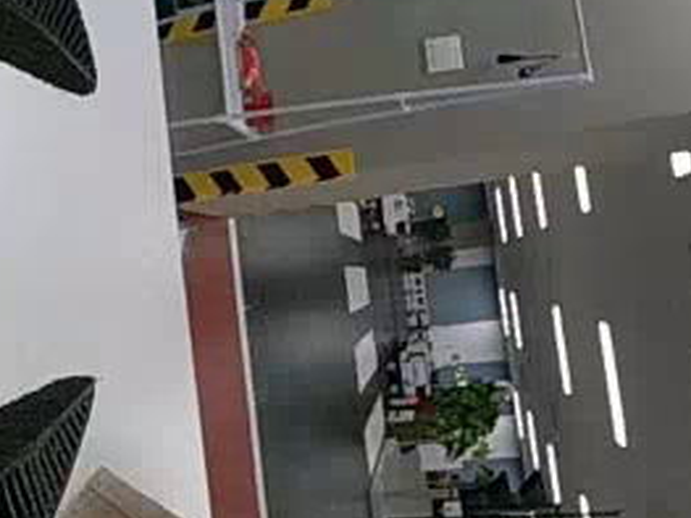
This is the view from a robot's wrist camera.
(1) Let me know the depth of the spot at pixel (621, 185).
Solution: 4.988 m
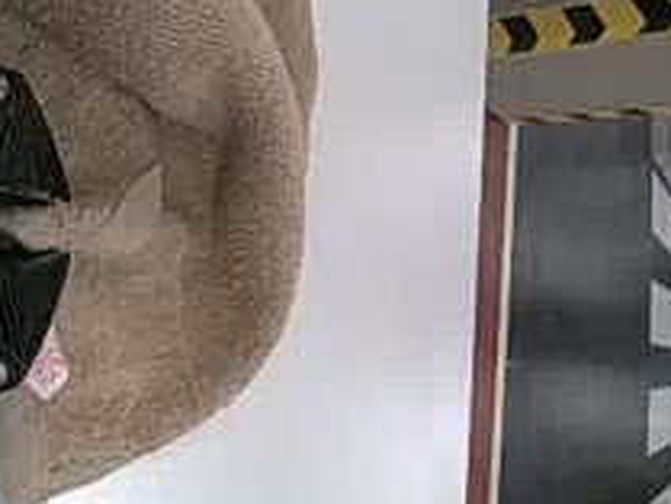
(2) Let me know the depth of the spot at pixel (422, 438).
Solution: 0.432 m
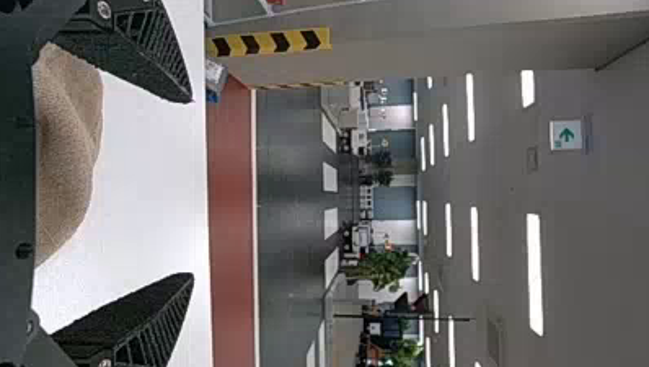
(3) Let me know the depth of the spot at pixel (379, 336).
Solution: 10.617 m
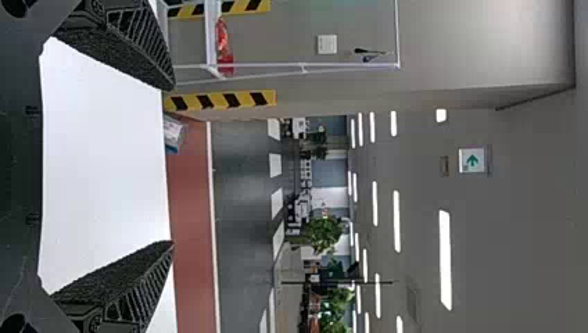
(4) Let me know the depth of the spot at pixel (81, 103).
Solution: 0.343 m
